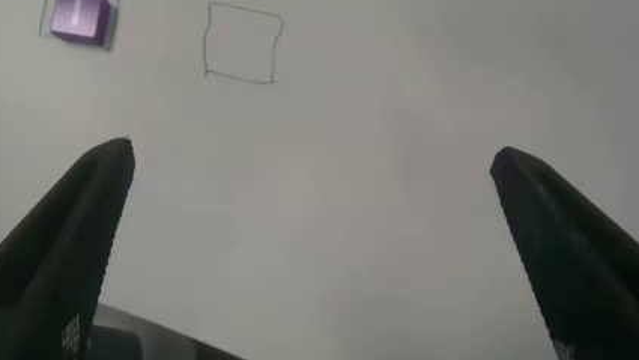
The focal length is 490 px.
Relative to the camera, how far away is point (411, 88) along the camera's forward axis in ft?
1.10

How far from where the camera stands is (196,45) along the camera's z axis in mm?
321

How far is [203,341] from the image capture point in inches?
12.37

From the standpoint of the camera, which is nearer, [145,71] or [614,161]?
[145,71]

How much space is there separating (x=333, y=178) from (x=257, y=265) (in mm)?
76

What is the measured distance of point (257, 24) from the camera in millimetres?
326

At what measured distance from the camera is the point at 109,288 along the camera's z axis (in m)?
0.31

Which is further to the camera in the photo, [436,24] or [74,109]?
[436,24]

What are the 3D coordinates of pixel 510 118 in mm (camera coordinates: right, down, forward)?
(127, -41, 341)

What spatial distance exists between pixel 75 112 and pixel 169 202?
87mm

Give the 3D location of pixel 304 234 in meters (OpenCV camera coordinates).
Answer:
(-0.011, 0.036, 0.324)

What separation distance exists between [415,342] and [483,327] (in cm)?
4.6

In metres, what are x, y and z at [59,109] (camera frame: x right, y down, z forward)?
(-0.173, -0.047, 0.309)

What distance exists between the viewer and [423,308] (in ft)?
1.08

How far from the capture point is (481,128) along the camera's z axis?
338mm

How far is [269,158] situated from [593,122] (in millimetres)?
220

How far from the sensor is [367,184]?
0.33 meters

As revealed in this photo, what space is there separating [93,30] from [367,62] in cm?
17.9

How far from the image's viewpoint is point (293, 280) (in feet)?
1.06

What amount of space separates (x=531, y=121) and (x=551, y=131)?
0.049 feet

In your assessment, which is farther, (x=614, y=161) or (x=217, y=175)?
(x=614, y=161)
